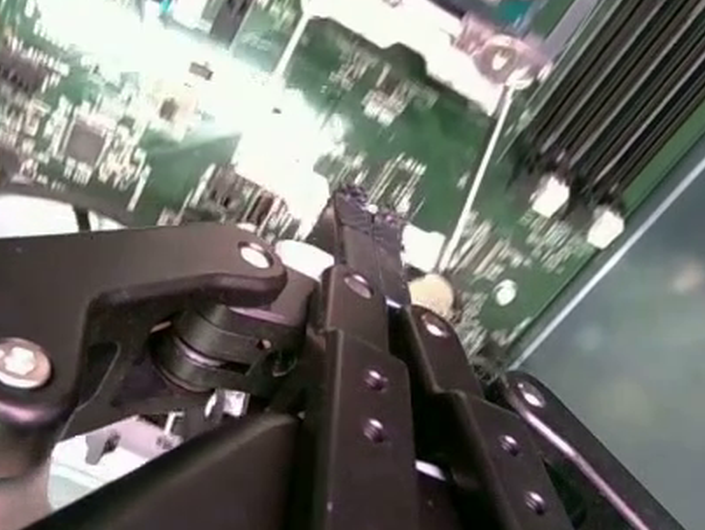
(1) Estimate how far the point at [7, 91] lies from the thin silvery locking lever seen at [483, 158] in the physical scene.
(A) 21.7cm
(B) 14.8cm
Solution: B
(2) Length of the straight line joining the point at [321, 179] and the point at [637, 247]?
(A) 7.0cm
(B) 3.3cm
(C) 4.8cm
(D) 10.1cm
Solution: D
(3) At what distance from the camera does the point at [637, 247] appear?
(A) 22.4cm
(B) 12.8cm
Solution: A
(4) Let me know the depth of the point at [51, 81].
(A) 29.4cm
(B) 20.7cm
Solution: B
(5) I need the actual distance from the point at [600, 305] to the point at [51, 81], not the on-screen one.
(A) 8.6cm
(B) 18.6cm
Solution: B
